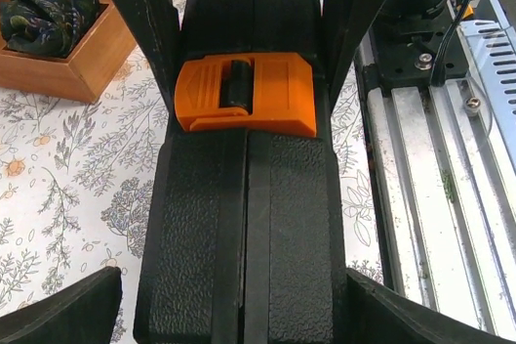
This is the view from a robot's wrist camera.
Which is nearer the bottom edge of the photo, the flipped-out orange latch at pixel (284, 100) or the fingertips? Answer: The fingertips.
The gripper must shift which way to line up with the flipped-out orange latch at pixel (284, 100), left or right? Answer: Right.
